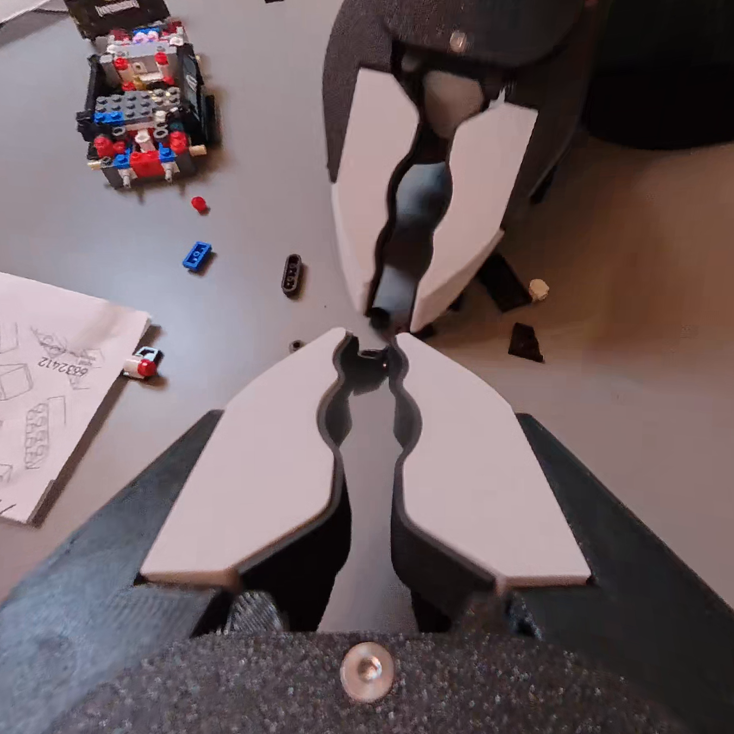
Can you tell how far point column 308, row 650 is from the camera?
about 0.051 m
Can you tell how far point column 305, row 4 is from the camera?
about 0.354 m
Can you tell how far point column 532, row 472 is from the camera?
about 0.079 m
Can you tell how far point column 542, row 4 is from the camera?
about 0.142 m
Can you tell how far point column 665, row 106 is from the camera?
about 0.256 m
